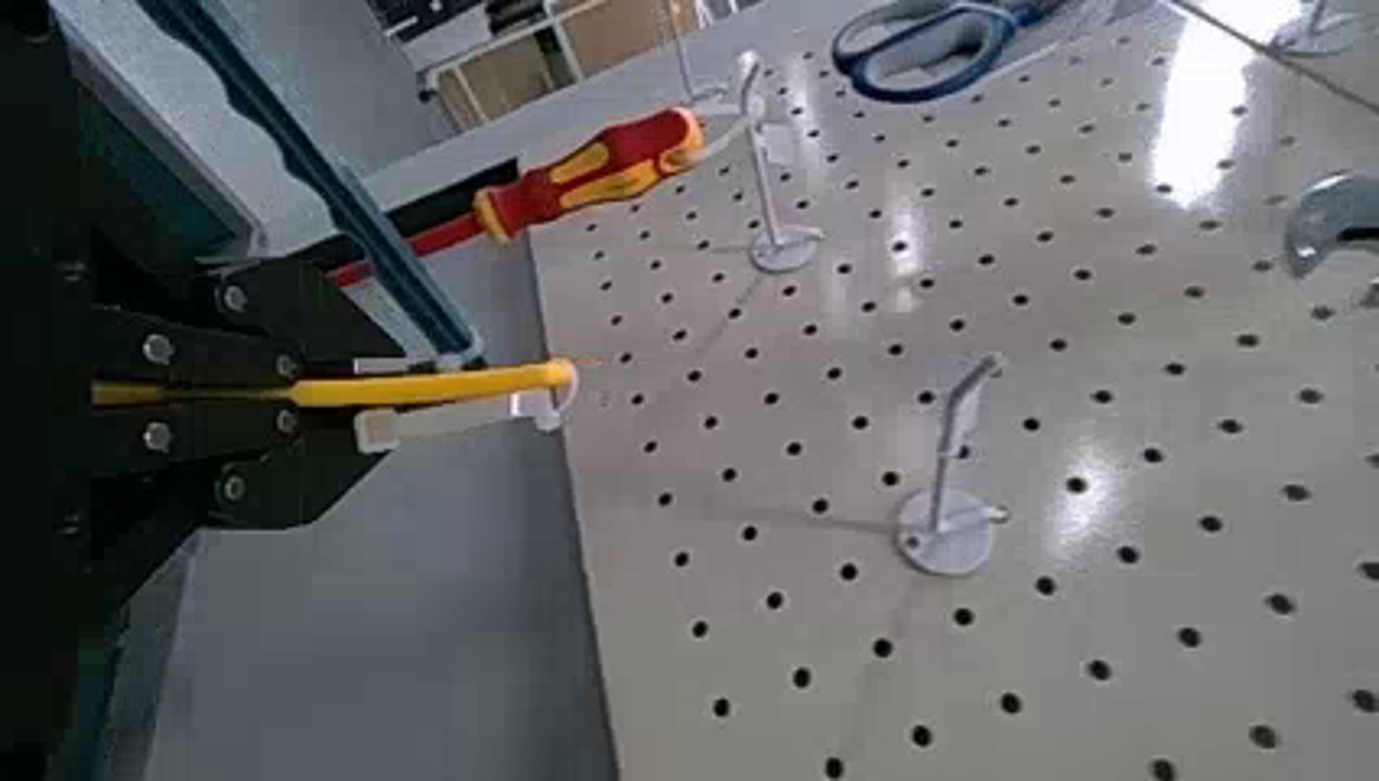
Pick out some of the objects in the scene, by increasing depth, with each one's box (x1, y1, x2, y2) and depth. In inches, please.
- red yellow screwdriver: [332, 107, 703, 286]; 11.3 in
- white hook: [686, 52, 764, 166]; 11.6 in

